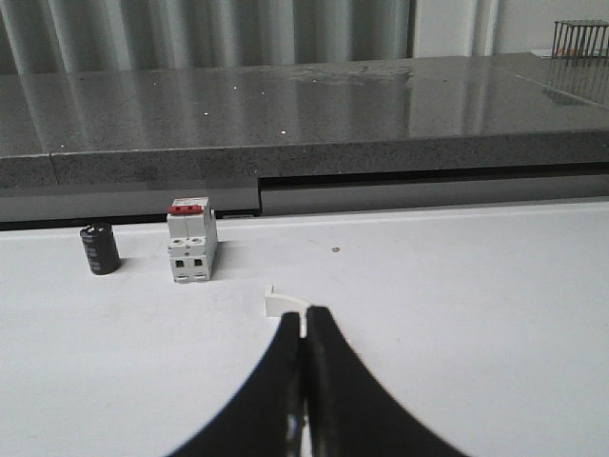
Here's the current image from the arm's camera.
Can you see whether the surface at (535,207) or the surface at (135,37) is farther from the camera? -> the surface at (135,37)
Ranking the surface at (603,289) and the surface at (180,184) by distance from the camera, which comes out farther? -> the surface at (180,184)
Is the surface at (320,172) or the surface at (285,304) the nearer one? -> the surface at (285,304)
